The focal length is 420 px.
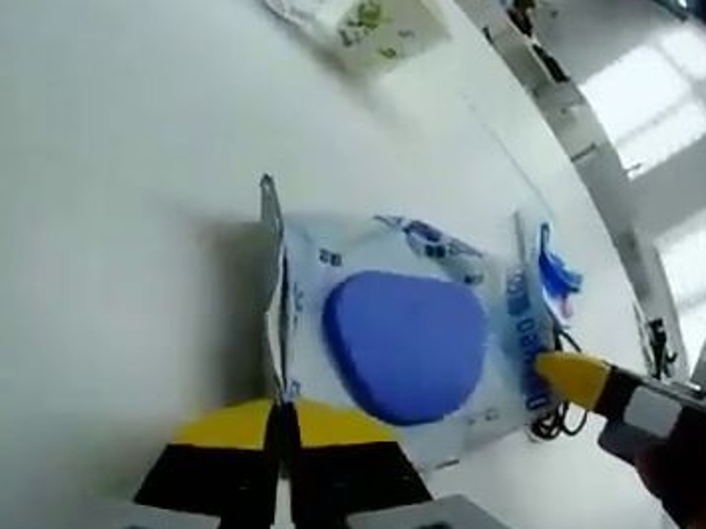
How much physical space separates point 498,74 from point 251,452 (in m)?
0.911

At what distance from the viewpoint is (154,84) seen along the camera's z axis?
0.163 meters

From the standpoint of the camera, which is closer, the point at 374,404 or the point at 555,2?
the point at 374,404

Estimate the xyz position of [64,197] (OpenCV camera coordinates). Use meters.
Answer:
(-0.099, -0.021, 0.119)

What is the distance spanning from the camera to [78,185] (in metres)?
0.125

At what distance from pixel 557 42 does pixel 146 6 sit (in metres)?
5.721

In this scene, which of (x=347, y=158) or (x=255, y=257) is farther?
(x=347, y=158)

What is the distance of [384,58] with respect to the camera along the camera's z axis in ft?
0.915

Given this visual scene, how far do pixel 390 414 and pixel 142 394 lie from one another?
0.323 feet

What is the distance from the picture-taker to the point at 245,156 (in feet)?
0.621

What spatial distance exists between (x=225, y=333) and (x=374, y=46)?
0.736 feet

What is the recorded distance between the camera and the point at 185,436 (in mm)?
86

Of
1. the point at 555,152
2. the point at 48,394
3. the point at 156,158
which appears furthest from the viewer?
the point at 555,152

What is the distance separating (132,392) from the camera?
0.118 m

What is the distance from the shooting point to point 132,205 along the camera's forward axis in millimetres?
139

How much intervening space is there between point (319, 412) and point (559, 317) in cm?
42.9

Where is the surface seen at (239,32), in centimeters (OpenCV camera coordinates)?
(-6.6, -14.0, 22.1)

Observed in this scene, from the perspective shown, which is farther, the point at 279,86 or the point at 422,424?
the point at 279,86

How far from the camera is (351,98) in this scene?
284 mm

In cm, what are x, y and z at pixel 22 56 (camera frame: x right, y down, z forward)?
(-13.2, -8.3, 11.6)

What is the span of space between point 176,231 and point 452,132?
33.4 centimetres

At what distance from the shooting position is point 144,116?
15.4cm

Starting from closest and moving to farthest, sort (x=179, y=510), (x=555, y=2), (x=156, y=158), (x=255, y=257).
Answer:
(x=179, y=510), (x=156, y=158), (x=255, y=257), (x=555, y=2)
